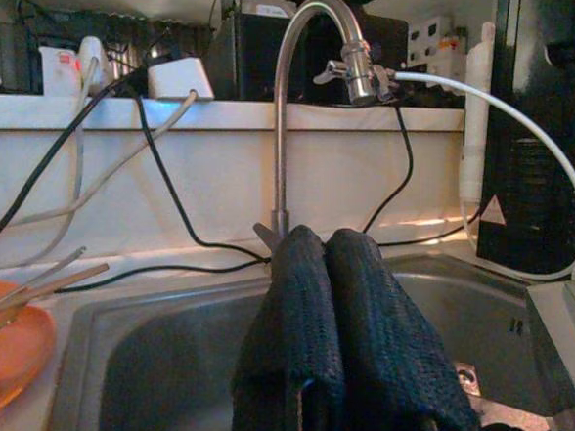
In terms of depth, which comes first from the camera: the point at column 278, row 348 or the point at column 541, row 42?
The nearer one is the point at column 278, row 348.

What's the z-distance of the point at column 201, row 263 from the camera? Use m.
About 0.545 m.

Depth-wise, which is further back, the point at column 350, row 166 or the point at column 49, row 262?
The more distant is the point at column 350, row 166.

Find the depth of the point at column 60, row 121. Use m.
It's about 0.439 m away.

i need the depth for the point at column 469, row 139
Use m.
It's 0.617 m away.

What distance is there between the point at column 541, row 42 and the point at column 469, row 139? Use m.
The distance is about 0.160 m.

